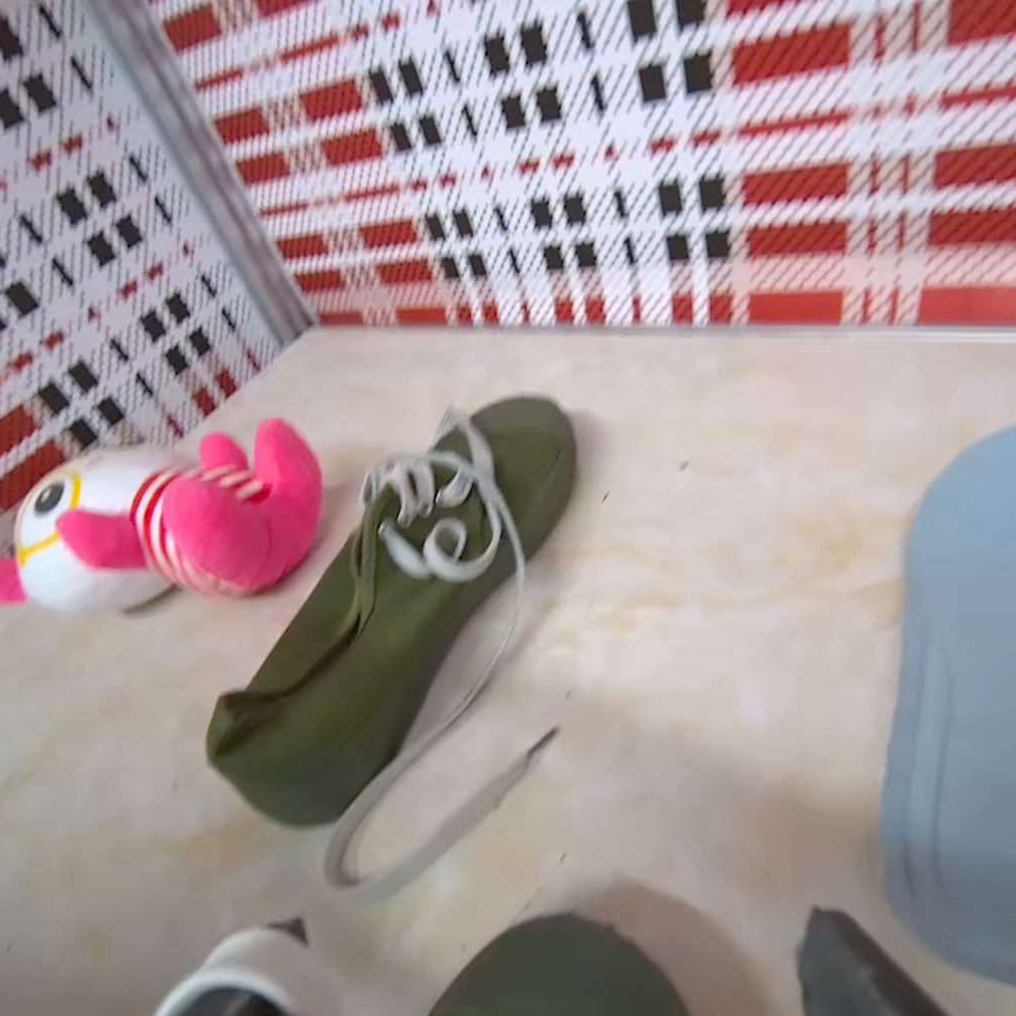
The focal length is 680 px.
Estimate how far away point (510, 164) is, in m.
0.51
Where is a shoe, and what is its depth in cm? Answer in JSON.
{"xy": [463, 504], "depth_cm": 34.7}
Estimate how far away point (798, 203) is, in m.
0.44
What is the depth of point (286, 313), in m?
0.72
